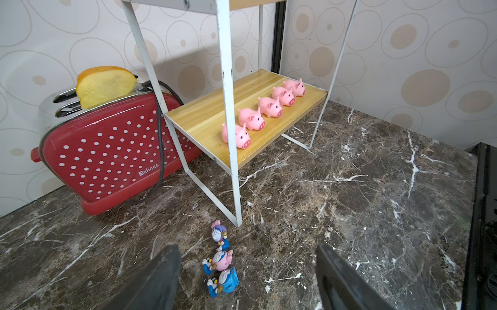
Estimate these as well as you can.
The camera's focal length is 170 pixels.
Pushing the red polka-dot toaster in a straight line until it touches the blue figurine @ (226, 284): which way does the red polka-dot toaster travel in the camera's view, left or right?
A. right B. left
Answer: A.
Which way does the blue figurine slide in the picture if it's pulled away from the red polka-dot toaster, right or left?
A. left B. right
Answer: B.
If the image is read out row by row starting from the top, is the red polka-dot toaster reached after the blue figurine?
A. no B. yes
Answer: A.
